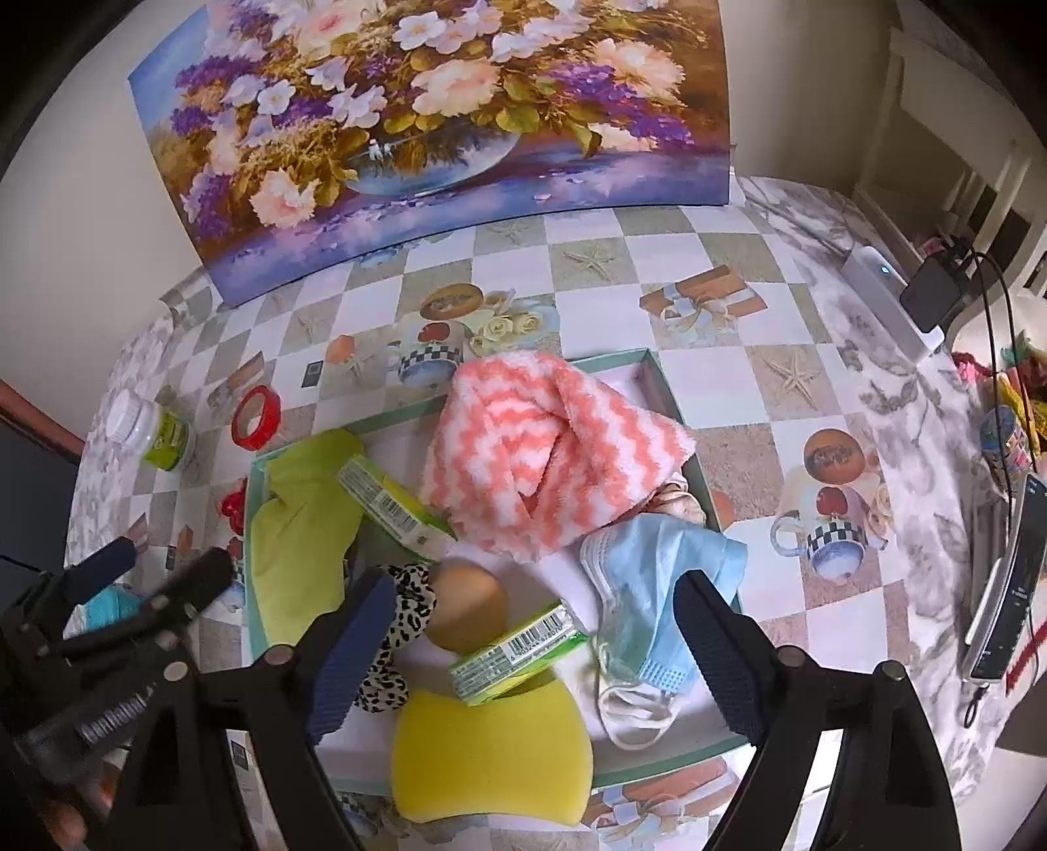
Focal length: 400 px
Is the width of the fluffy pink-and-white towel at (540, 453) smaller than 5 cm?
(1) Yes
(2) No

2

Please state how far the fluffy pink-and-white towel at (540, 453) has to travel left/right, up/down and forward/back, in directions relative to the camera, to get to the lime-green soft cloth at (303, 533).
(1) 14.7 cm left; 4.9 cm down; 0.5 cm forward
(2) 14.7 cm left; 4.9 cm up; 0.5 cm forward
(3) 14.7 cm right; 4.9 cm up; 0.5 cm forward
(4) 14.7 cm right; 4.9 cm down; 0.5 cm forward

1

